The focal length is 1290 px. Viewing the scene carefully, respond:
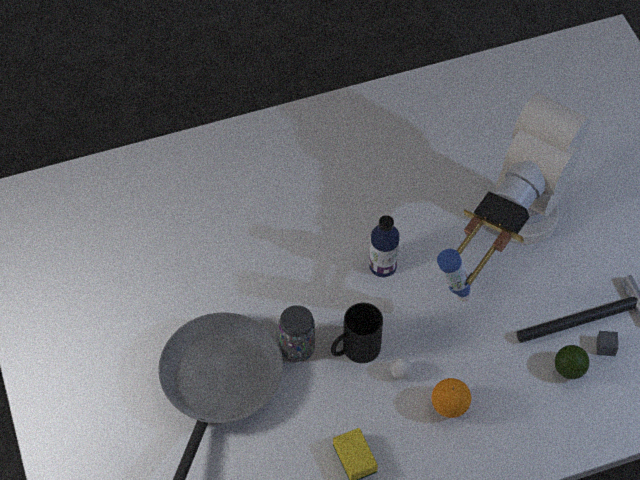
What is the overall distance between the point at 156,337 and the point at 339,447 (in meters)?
0.441

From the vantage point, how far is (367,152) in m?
2.814

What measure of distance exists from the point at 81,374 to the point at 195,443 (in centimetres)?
29.6

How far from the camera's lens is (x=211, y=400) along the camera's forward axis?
2.481 m

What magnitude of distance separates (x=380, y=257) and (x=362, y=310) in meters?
0.134

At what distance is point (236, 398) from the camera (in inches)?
97.75

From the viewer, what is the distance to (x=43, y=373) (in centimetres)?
251.7

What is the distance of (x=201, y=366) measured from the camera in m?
2.521

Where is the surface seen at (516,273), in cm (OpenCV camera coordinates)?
(40.4, 6.9, 264.3)

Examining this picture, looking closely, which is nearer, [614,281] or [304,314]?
[304,314]

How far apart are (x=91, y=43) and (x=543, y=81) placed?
148.5 cm

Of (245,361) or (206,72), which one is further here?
(206,72)

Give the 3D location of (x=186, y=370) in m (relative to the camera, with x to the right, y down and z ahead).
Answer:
(-0.261, 0.255, 2.516)

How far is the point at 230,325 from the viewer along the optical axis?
255.0cm

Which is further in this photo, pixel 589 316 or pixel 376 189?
pixel 376 189

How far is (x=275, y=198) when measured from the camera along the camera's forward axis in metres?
2.746

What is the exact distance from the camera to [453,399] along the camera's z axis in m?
2.413
